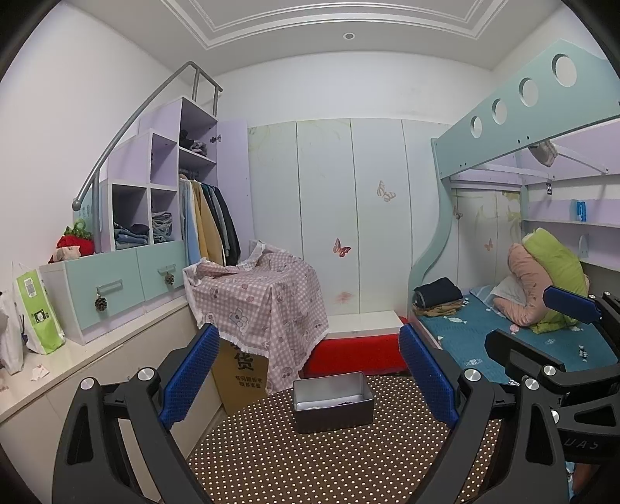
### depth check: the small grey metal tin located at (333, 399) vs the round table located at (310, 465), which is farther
That would be the small grey metal tin.

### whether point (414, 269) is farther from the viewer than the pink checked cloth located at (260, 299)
yep

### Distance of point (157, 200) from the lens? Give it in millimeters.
Estimated at 1146 mm.

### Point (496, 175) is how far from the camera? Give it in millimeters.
Approximately 1433 mm.

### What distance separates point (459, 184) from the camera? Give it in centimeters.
I'd estimate 152.1 cm.

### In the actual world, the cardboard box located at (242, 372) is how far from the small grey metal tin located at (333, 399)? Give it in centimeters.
Best guess: 82.9 cm.

